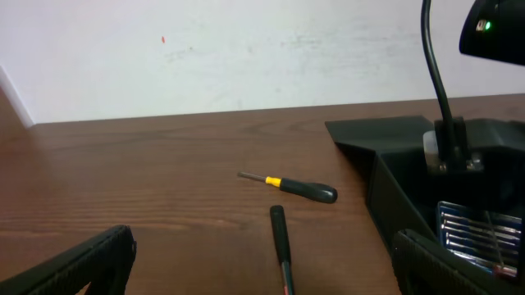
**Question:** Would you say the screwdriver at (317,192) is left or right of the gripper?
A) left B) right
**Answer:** B

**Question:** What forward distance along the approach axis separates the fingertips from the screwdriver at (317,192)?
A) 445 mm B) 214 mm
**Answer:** B

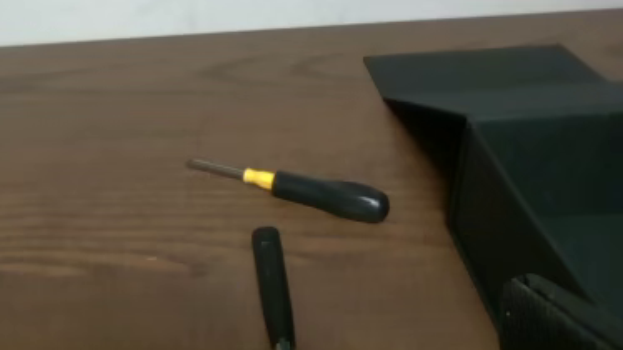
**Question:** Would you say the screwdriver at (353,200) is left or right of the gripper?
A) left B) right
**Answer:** B

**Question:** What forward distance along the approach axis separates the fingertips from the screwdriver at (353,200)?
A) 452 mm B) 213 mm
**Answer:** B

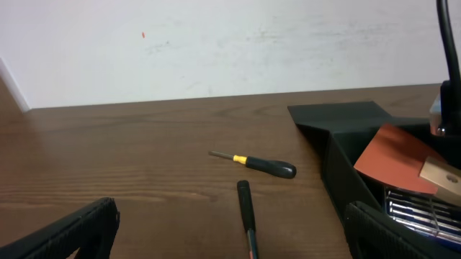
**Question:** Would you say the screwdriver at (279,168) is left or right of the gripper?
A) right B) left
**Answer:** A

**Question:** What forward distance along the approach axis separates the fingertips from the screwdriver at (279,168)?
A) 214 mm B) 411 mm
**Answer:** A

